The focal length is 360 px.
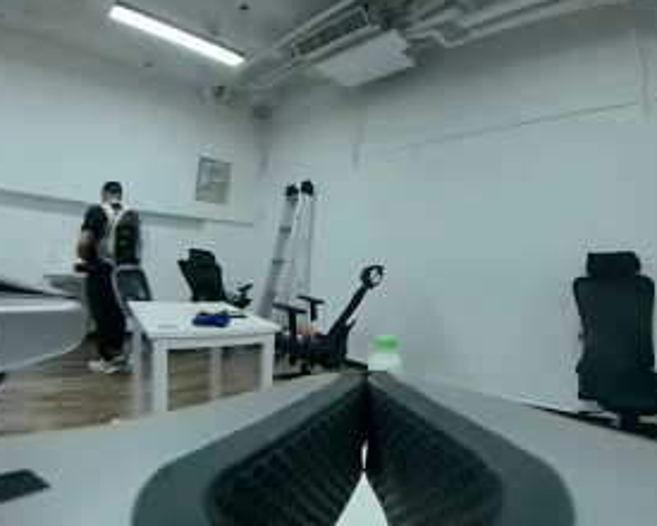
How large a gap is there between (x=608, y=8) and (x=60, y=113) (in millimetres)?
4888

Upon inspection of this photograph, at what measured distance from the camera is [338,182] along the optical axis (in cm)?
366.3

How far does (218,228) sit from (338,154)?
5.725 feet

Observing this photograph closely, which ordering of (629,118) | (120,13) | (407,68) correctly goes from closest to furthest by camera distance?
(629,118) < (120,13) < (407,68)

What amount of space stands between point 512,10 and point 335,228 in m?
2.54

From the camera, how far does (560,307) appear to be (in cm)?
213.8

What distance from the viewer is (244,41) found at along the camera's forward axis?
10.222 feet

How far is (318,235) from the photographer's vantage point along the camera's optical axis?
12.643 feet

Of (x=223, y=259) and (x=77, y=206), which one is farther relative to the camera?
(x=223, y=259)

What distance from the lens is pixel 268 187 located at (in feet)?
14.90

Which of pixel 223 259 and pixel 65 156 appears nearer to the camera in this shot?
pixel 65 156

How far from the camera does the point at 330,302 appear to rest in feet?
12.15

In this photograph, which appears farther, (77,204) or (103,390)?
(77,204)

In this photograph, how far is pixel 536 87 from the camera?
2175mm

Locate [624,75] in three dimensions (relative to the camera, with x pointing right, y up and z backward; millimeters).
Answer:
(1979, 1179, -1705)

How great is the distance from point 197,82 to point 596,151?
13.545ft

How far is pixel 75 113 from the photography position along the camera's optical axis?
307.3 cm

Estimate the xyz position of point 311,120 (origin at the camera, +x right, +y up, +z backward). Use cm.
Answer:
(-22.1, 166.1, -402.0)

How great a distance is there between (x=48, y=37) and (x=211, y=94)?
74.57 inches

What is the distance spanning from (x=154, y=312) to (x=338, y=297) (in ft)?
6.68

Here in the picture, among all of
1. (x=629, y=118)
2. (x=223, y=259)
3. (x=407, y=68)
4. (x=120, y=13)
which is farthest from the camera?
(x=223, y=259)

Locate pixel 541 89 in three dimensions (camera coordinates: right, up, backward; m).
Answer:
(1.559, 1.229, -2.148)

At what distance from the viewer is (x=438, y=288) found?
282.3 cm
